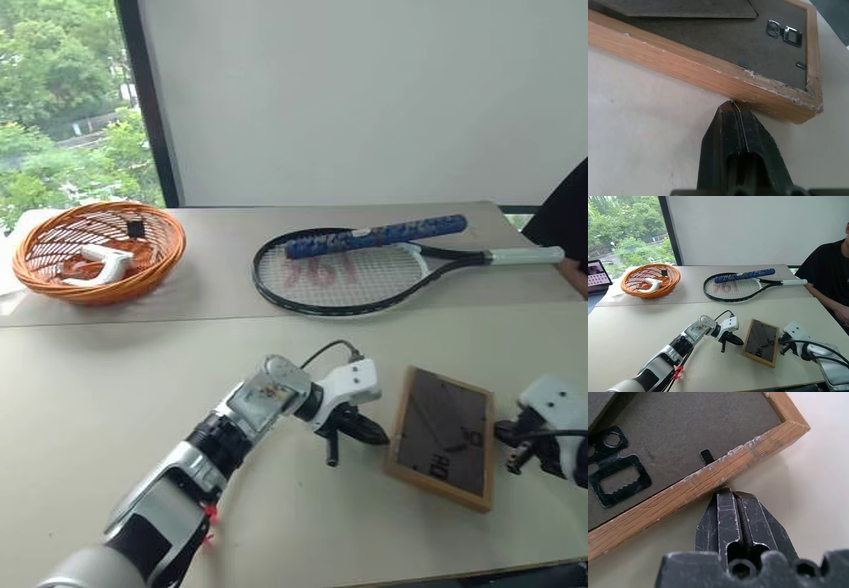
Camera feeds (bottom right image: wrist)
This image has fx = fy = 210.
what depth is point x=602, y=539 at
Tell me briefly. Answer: 3in from the camera.
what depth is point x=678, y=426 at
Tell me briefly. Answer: 4in from the camera.
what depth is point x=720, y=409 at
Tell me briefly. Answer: 4in from the camera.
